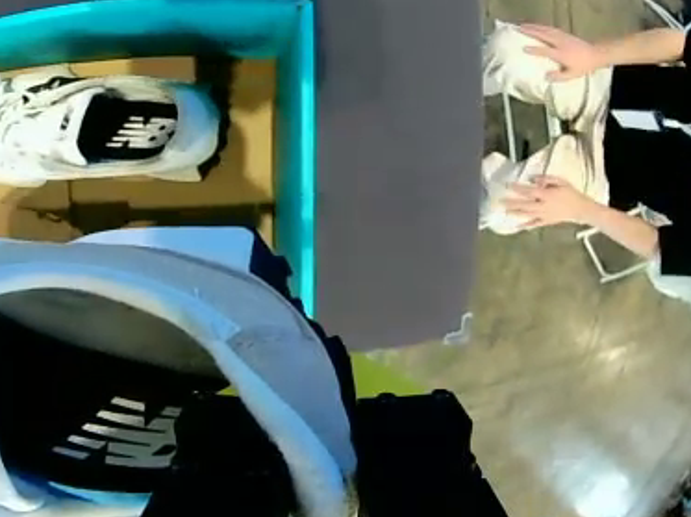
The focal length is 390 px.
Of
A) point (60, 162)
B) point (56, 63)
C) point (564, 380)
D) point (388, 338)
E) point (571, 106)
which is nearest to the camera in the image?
point (60, 162)

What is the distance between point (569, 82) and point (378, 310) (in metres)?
0.664

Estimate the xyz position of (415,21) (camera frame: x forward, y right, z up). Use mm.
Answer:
(365, 81, 255)

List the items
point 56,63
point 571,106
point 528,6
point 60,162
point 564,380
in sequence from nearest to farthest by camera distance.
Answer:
point 60,162, point 56,63, point 571,106, point 528,6, point 564,380

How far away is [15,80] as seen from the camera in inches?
8.90

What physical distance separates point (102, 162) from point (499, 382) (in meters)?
1.822

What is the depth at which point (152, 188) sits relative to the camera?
0.337 metres

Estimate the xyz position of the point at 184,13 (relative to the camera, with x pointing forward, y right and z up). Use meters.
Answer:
(0.205, -0.106, 0.159)

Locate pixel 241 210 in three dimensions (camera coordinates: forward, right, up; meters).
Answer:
(0.368, -0.100, 0.045)

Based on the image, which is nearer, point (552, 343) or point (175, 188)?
point (175, 188)

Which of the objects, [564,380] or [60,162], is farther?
[564,380]

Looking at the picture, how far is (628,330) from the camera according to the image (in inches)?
77.23

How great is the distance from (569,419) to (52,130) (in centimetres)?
265.6

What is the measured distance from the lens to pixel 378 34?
0.359 metres

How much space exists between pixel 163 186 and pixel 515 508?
2.983 metres

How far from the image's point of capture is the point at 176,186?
344 millimetres

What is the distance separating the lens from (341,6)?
1.115 ft

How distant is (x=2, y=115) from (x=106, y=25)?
0.397 ft

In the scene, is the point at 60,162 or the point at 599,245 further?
the point at 599,245

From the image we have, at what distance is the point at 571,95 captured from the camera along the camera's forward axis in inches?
27.79

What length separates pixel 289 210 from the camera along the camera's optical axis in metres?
0.293

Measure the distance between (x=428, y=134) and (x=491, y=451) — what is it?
1.992 meters

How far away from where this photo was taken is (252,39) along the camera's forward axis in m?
0.270
